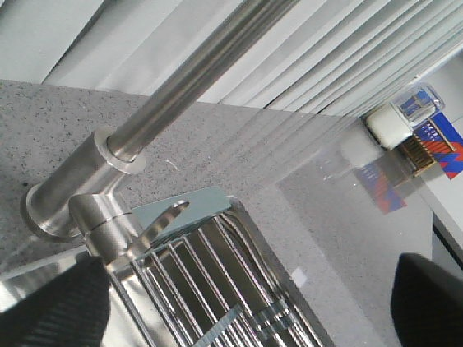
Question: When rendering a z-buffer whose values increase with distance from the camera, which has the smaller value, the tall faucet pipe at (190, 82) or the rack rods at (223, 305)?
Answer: the tall faucet pipe

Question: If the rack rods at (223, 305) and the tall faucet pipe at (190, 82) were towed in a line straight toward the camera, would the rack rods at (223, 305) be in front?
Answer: no

